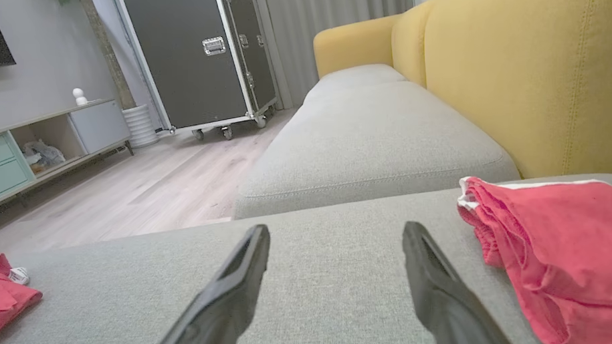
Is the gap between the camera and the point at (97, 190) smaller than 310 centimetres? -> Yes
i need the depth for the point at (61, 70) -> Around 287 centimetres
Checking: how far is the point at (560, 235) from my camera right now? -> Around 21 centimetres
